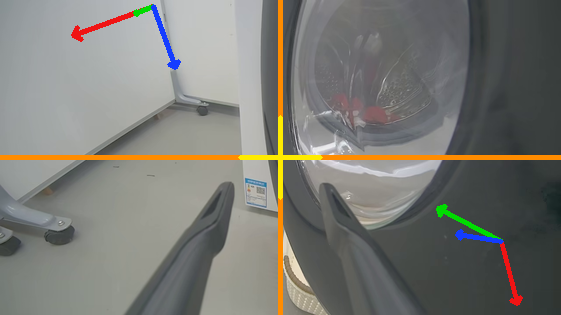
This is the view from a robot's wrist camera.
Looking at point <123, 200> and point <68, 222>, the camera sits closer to point <68, 222>.
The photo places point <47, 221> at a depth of 18.6 inches.
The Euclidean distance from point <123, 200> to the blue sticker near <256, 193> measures 16.3 inches.
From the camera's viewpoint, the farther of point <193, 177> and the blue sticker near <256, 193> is point <193, 177>.
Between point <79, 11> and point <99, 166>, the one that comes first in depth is point <79, 11>.
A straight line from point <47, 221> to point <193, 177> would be 14.7 inches long.
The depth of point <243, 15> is 13.6 inches.
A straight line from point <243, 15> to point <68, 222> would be 24.3 inches long.
